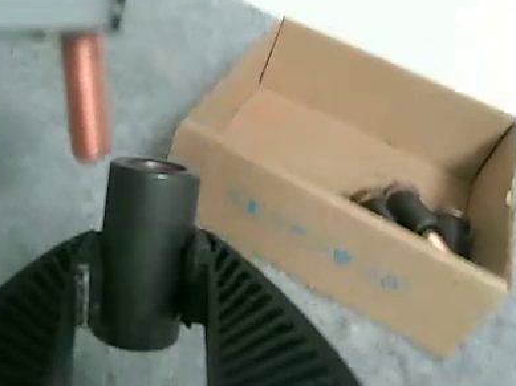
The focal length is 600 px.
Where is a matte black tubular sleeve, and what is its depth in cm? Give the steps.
Position in the image: (153, 194)
Edge pixels: (129, 350), (157, 161)
Size in the image = √((157 − 129)² + (350 − 161)²) = 191 px
Real size ≈ 3.6 cm
Distance = focal length × real size ÷ size in the image = 600 × 3.6 ÷ 191 = 11.3 cm
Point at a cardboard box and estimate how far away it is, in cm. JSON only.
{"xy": [315, 121], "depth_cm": 38.6}
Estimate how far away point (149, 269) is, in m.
0.110
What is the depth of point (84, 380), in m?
0.221
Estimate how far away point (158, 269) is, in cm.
11.1
